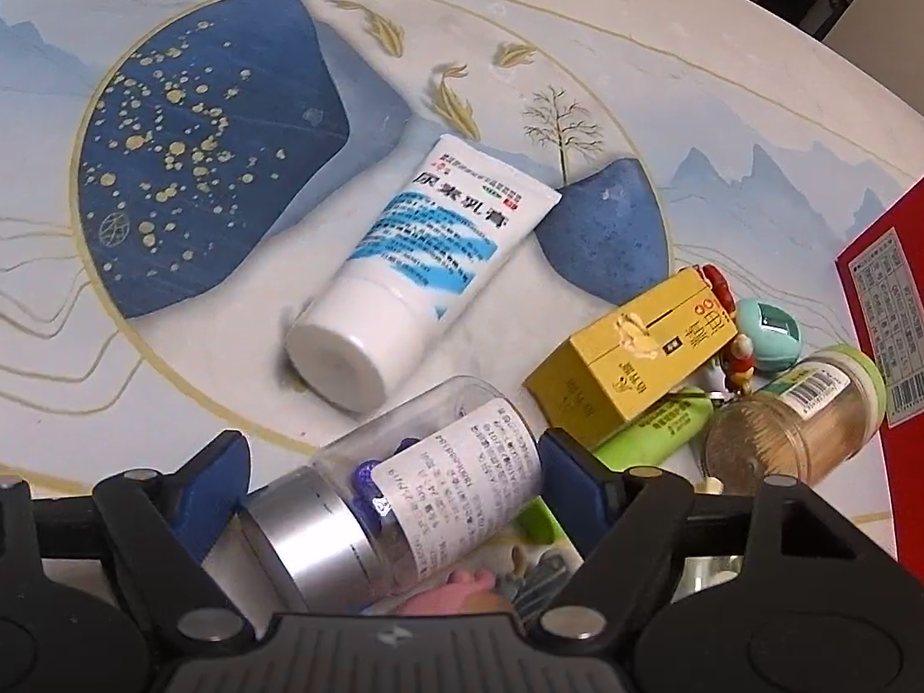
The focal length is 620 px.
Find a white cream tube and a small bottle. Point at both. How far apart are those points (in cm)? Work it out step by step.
White cream tube: at (442, 237), depth ≈ 19.1 cm
Small bottle: at (823, 408), depth ≈ 17.6 cm
Gap in the image plane ≈ 14.6 cm
Depth gap = 19.1 - 17.6 = 1.5 cm
Total distance = √(gap in the image plane² + depth gap²) = √(14.6² + 1.5²) = 14.7 cm
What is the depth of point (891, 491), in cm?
22.2
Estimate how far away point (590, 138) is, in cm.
28.3
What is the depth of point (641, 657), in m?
0.05
